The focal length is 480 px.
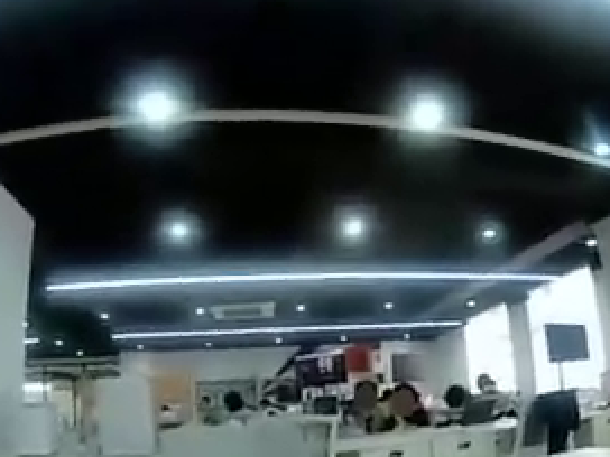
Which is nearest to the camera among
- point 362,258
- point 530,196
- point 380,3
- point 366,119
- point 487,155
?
point 380,3

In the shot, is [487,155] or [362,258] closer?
[487,155]

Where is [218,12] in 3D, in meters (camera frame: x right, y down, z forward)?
(-0.461, -1.252, 2.456)

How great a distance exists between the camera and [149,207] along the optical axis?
4.32m

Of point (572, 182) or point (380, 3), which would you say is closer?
point (380, 3)

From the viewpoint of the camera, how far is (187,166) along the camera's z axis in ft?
12.64

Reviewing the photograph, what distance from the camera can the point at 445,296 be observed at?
611.0 centimetres

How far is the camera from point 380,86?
10.157 feet

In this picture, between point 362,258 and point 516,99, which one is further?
point 362,258

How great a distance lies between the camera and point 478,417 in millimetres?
3171

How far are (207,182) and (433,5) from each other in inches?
95.44

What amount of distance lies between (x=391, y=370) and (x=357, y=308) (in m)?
0.93

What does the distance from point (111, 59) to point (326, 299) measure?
164.05 inches

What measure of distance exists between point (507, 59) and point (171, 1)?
2074 mm

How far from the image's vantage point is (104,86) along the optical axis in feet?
9.20

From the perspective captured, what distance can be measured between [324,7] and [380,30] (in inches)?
14.73

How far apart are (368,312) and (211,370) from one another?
2.16 meters

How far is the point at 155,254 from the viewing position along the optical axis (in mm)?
5153

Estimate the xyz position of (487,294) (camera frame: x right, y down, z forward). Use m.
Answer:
(2.531, 0.824, 6.165)

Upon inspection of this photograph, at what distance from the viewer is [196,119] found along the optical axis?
9.031ft

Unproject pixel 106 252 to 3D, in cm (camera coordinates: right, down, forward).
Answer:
(-220.6, 18.9, 496.9)

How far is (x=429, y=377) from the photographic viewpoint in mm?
5952

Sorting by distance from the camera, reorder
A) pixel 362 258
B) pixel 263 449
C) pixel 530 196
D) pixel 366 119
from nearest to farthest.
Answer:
pixel 263 449
pixel 366 119
pixel 530 196
pixel 362 258
